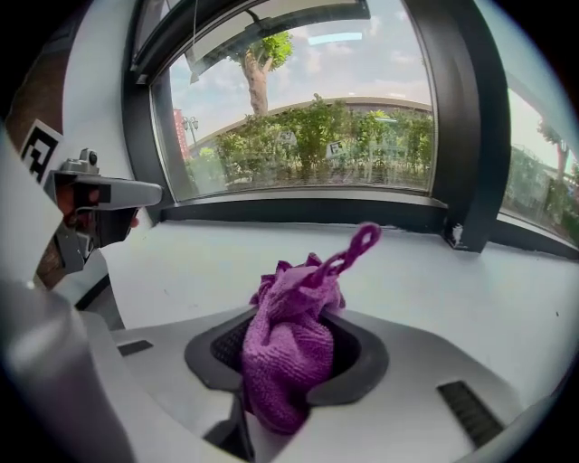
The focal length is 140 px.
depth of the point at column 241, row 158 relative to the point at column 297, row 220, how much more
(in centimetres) 6.9 centimeters.
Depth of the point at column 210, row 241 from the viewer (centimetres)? 25.5 centimeters.
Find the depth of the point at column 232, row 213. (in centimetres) 30.7 centimeters.
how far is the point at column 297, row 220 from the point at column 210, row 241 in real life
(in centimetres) 18.1 centimeters.
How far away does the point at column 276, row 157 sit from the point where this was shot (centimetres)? 29.9 centimeters.
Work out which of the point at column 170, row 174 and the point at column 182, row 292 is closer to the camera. The point at column 182, row 292.
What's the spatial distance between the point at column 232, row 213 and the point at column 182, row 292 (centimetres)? 20.3 centimeters.
